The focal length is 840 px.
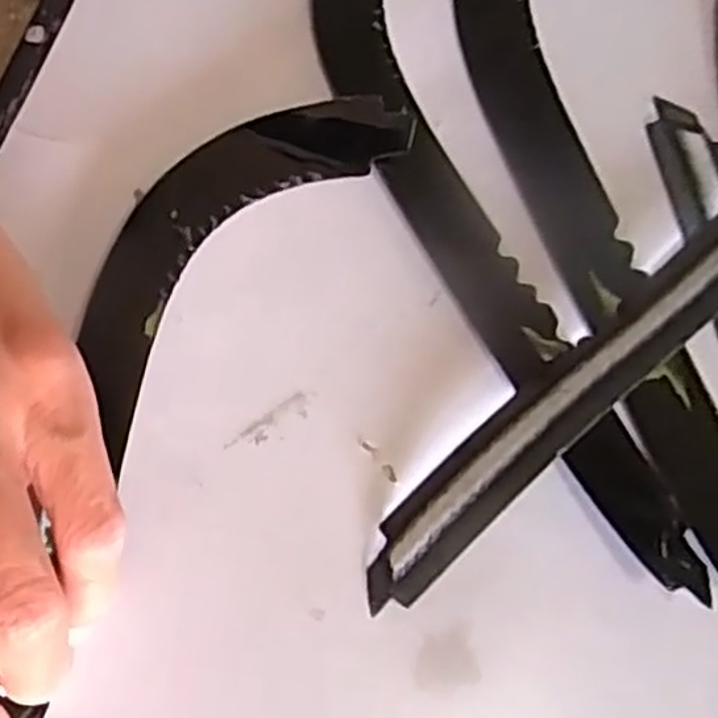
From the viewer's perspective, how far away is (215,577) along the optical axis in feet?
0.617

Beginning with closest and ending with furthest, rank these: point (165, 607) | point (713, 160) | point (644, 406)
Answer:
point (165, 607) < point (644, 406) < point (713, 160)

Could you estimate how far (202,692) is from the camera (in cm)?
18.1

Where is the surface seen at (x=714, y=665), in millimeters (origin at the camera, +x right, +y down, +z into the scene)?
(78, 69, 197)

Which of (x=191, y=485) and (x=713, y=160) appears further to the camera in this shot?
(x=713, y=160)

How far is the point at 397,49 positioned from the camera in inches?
8.88

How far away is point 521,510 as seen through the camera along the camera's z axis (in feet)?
0.646

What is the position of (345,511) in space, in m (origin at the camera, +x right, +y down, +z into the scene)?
(-0.003, 0.036, 0.197)

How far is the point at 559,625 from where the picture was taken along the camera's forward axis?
0.195 metres

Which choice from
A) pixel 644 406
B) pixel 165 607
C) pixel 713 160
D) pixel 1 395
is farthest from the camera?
pixel 713 160

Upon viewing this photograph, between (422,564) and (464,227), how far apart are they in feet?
0.273

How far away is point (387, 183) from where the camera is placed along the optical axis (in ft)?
0.711

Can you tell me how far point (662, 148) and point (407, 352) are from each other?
0.273 feet

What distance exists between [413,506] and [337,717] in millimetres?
50

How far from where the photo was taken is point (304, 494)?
7.74 inches

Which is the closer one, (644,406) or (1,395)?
(1,395)

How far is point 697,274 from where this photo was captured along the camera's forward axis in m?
0.213

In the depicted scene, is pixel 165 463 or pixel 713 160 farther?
pixel 713 160

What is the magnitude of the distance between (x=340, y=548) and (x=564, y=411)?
5.9 cm

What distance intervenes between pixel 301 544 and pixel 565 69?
0.452 ft

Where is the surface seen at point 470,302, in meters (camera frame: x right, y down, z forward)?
(0.026, -0.013, 0.213)

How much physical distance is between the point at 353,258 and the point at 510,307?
1.55 inches

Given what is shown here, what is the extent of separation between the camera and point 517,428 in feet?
0.647
